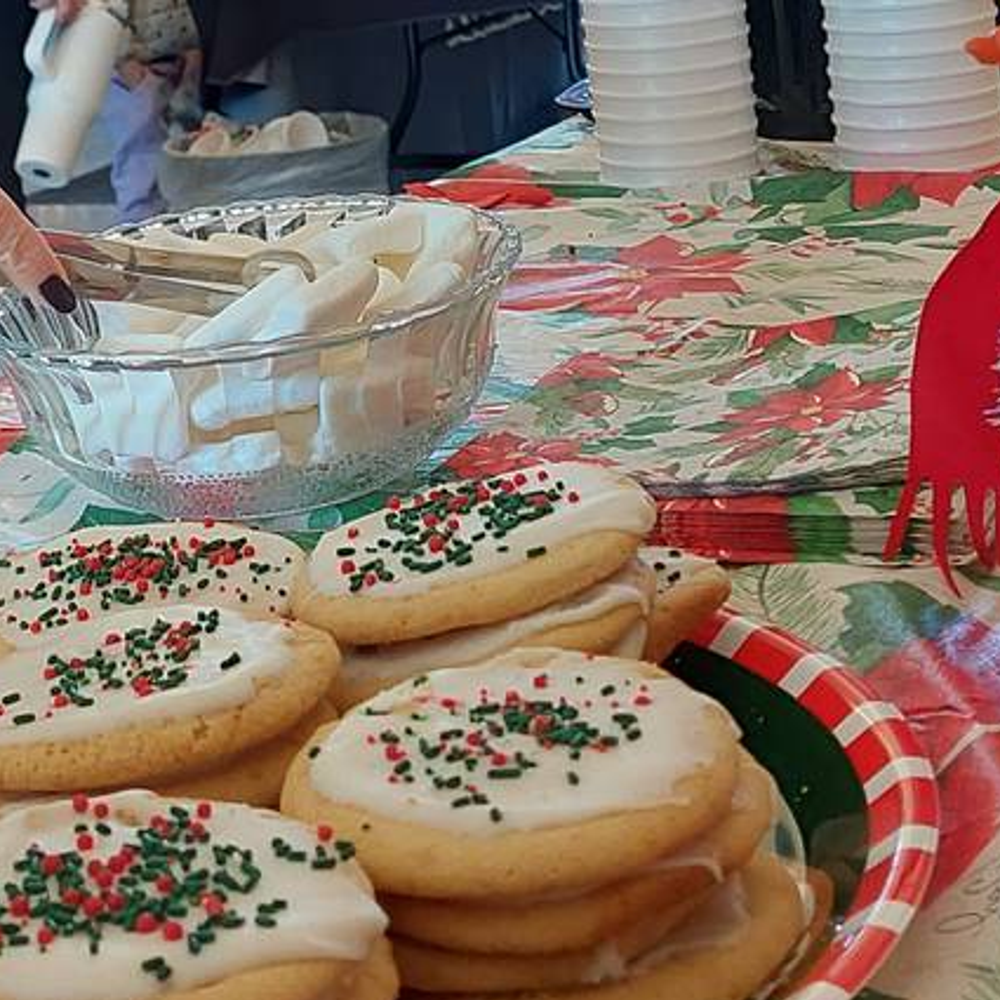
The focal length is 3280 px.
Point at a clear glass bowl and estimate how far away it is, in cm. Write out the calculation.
Pixel: (255, 389)
Edges: (24, 417), (490, 356)
Apparent size = sqrt((490 - 24)^2 + (417 - 356)^2) = 470 px
Actual size ≈ 17.1 cm
Distance from the camera = focal length * actual size / apparent size = 3280 * 17.1 / 470 = 119.3 cm
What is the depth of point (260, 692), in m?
0.923
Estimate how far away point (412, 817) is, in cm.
85.7
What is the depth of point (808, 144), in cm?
157.2
